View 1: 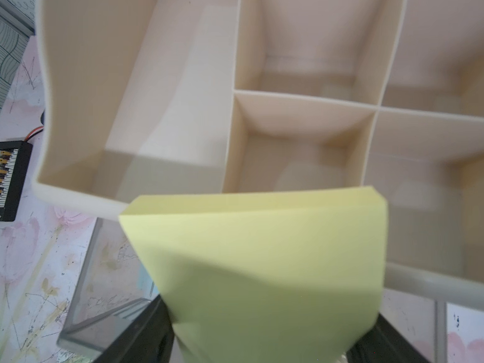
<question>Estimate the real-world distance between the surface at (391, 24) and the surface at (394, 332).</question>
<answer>It comes to 9.8 cm.</answer>
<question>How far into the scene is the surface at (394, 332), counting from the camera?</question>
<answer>I'd estimate 6.7 cm.</answer>
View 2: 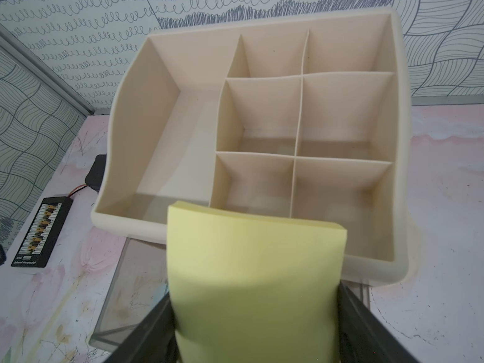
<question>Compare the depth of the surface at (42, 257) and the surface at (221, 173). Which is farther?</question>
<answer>My answer is the surface at (42, 257).</answer>
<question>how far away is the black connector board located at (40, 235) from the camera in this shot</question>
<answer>About 48.2 cm.</answer>
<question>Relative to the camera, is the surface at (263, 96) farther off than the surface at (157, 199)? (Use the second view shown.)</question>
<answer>nope</answer>
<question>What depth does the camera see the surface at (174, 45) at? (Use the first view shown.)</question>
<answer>Somewhere near 13.6 cm.</answer>
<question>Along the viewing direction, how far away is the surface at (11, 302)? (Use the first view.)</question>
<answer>Roughly 38.1 cm from the viewpoint.</answer>
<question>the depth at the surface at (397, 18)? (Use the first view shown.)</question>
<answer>Estimated at 6.6 cm.</answer>
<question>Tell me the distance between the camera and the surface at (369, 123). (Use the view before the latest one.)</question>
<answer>It's 7.4 cm away.</answer>
